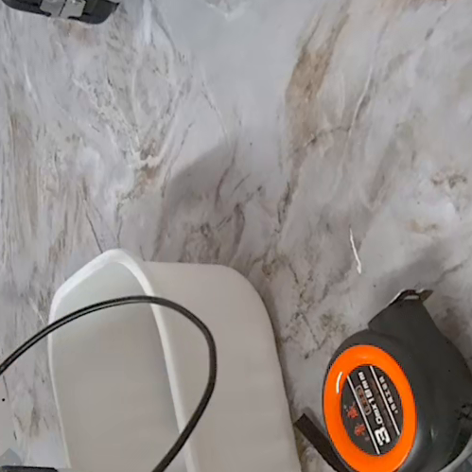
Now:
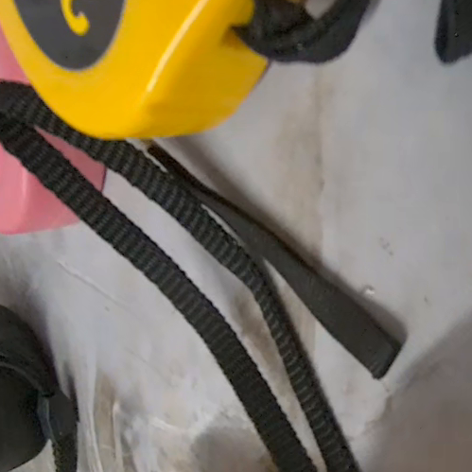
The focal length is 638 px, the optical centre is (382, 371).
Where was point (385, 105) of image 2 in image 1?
out of view
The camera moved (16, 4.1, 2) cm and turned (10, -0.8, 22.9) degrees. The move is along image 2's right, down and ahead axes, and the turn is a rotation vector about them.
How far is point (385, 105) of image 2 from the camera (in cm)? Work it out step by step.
Same point in image 1: out of view, so can't triangulate
Depth ≈ 10.0 cm
